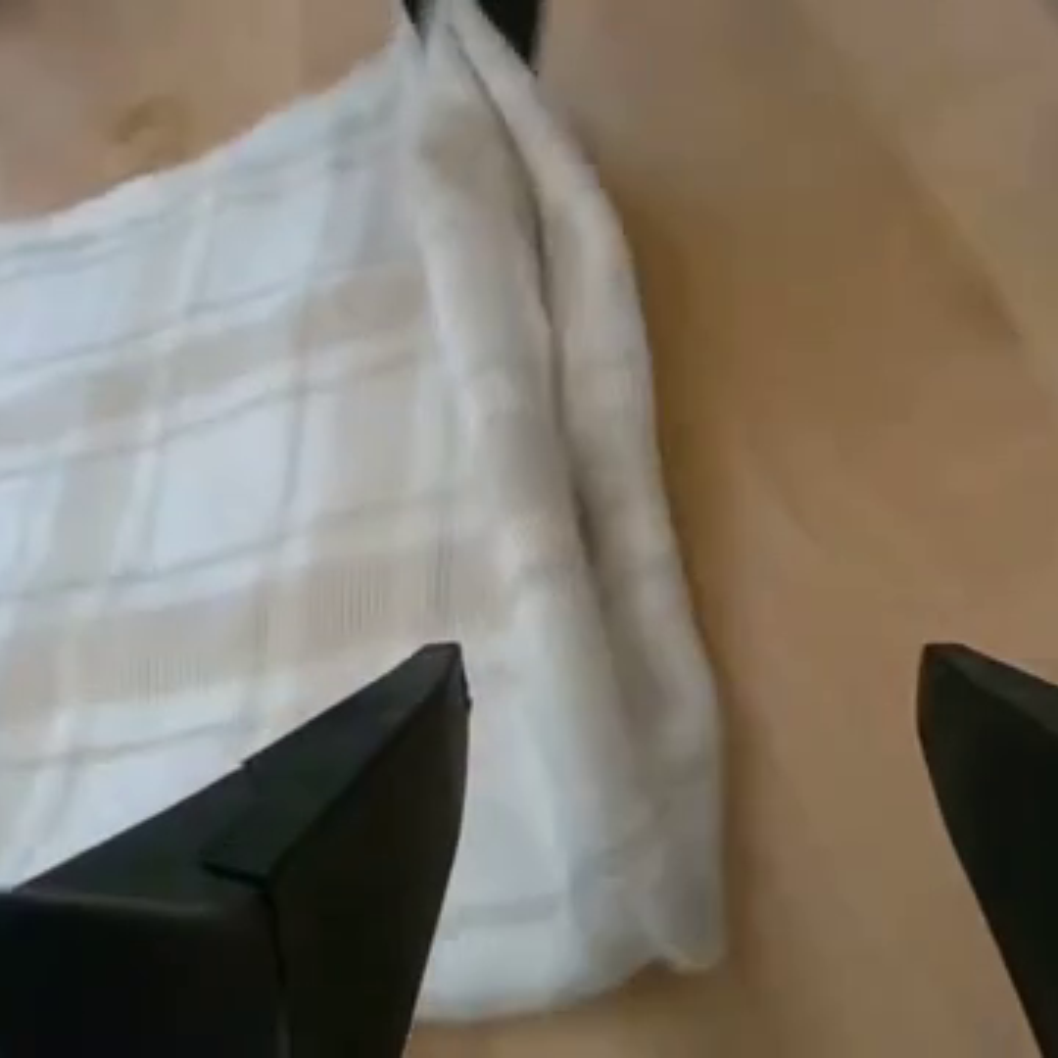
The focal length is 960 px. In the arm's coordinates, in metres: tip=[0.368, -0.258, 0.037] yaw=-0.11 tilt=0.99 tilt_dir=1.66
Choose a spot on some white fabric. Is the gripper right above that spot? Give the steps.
White fabric: pixel (204, 442)
Spot straight below the gripper: (761, 831)
Gap right in the picture ≈ -0.122 m
Gap up in the picture ≈ 0.101 m
Picture right, in the arm's axes = (cos(yaw), sin(yaw)) = (cos(-0.11), sin(-0.11)) = (0.994, -0.110)
Picture up, in the arm's axes = (-sin(yaw), cos(yaw)) = (0.110, 0.994)
Move = gap right × picture right + gap up × picture up = -0.122 × (0.994, -0.110) + 0.101 × (0.110, 0.994) = (-0.110, 0.114) m
Goal = tip + move = (0.368, -0.258) + (-0.110, 0.114) = (0.258, -0.144) m
Length of the move = √((-0.110)² + 0.114²) = 0.158 m
Lined up (within 0.02 m)? 0.158 ≥ 0.02, so no
